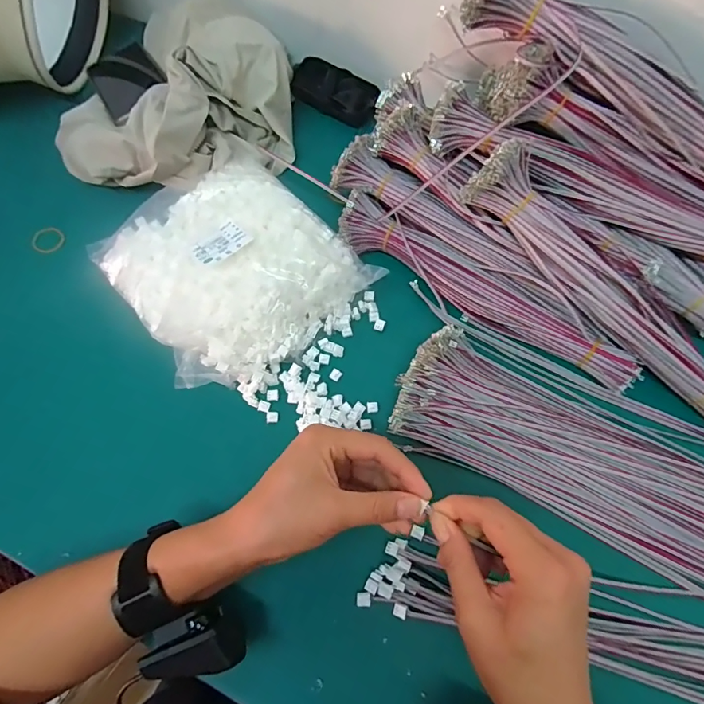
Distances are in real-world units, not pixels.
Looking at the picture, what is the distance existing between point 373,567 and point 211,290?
0.258 m

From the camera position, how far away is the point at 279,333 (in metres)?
0.391

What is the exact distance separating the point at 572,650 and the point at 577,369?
8.87 inches

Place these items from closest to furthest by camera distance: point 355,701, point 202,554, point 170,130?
point 202,554, point 355,701, point 170,130

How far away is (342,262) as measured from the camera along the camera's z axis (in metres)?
0.421

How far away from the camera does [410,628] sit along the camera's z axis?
33.0 cm

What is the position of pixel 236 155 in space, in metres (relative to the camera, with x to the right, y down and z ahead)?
(-0.122, -0.207, 0.471)

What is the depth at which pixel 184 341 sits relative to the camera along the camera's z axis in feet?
1.207

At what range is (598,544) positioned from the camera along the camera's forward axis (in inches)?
13.67

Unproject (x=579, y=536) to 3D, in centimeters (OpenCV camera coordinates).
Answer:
(17.8, 14.4, 35.3)

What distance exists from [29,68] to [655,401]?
704 millimetres

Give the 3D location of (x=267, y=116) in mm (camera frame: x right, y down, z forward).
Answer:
(-88, -247, 470)

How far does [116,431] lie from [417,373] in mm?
913

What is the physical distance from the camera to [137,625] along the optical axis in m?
0.282

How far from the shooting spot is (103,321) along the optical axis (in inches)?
36.26

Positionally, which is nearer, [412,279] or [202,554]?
[202,554]

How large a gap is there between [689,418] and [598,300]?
0.126m

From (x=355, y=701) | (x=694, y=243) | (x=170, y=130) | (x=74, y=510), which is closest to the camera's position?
(x=355, y=701)

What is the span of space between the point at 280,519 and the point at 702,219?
39.9cm

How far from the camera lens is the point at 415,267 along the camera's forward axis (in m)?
0.419

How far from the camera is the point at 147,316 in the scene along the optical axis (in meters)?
0.408

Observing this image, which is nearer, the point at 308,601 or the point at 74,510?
the point at 308,601

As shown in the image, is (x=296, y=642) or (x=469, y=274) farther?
(x=469, y=274)
